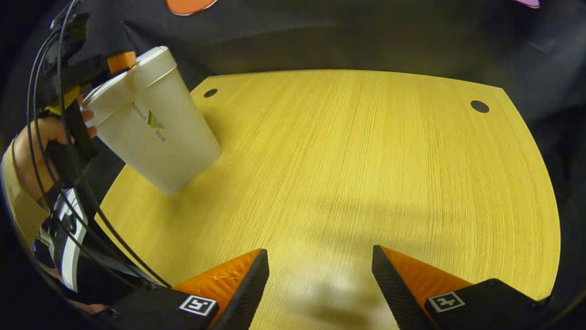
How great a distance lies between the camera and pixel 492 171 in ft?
0.952

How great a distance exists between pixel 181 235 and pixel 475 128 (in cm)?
69.1

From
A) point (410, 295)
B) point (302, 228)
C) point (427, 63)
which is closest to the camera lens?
point (410, 295)

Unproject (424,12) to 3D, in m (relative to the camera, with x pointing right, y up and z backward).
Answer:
(0.304, 0.422, -0.328)

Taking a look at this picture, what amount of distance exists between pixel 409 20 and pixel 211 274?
0.641m

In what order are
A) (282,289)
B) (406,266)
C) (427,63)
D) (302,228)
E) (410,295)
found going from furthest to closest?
(427,63) > (302,228) > (282,289) > (406,266) > (410,295)

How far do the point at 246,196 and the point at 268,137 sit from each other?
0.562 feet

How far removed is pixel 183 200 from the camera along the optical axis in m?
0.441

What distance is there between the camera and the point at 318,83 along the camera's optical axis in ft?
1.957

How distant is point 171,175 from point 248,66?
1.649 feet

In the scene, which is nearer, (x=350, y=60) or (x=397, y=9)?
(x=397, y=9)

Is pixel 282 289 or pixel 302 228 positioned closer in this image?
pixel 282 289

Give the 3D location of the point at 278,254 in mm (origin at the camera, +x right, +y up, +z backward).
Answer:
(-27, -160, -318)

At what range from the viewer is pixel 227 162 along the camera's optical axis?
1.562 feet

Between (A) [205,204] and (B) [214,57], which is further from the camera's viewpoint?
(B) [214,57]

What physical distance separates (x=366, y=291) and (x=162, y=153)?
443 millimetres

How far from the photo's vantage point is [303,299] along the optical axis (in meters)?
0.262

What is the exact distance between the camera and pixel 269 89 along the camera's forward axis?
63.9 centimetres

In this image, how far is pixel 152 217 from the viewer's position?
1.410ft

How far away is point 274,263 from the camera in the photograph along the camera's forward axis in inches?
12.21

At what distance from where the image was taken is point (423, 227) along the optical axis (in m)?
0.281

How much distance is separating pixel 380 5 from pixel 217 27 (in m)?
0.499

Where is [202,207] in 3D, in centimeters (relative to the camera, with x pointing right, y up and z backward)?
(-18.6, -9.9, -41.4)
